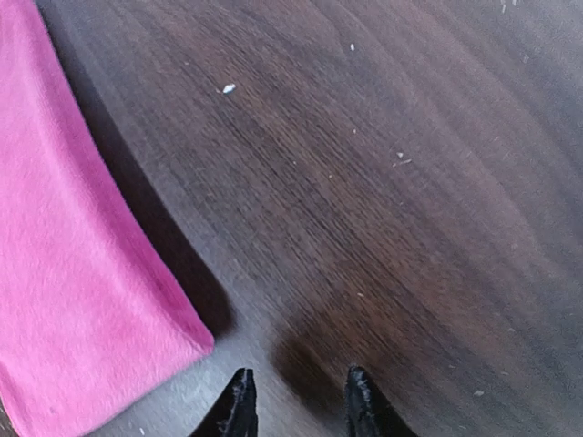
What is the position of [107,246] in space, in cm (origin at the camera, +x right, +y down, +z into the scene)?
(-6.8, 1.1, 9.8)

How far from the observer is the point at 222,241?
11.1 centimetres

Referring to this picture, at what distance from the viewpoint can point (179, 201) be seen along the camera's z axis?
115 millimetres

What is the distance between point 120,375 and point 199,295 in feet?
0.151

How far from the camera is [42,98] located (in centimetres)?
11.1

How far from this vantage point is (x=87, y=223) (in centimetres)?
10.0

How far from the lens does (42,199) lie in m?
0.107

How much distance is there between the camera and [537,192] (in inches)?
3.85

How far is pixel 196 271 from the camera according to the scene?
11.2cm

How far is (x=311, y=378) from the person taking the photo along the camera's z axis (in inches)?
4.05

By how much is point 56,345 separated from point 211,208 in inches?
3.89

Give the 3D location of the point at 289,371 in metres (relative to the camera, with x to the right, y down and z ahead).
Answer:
(-0.002, 0.057, 0.104)

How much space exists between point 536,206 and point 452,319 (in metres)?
0.057

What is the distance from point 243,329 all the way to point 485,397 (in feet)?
0.332

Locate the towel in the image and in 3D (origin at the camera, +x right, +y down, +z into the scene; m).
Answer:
(81, 301), at (-0.086, 0.034, 0.100)
